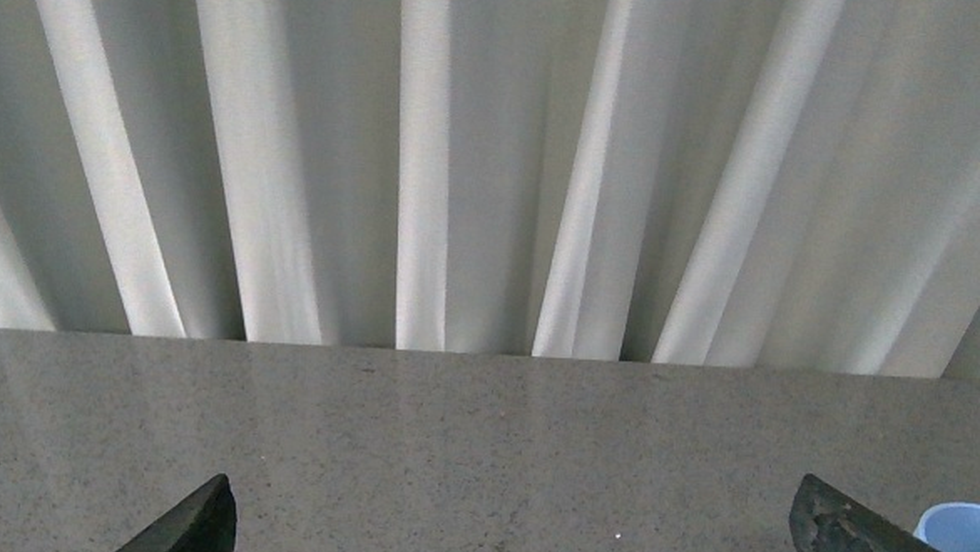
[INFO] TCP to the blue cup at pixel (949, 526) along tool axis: 0.183 meters.
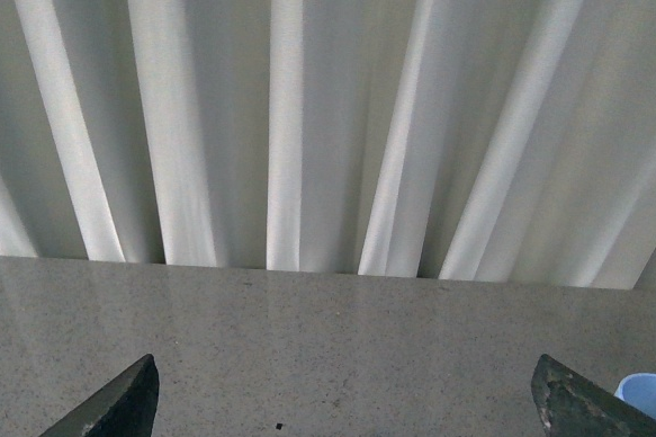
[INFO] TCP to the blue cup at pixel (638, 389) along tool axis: 0.184 meters.
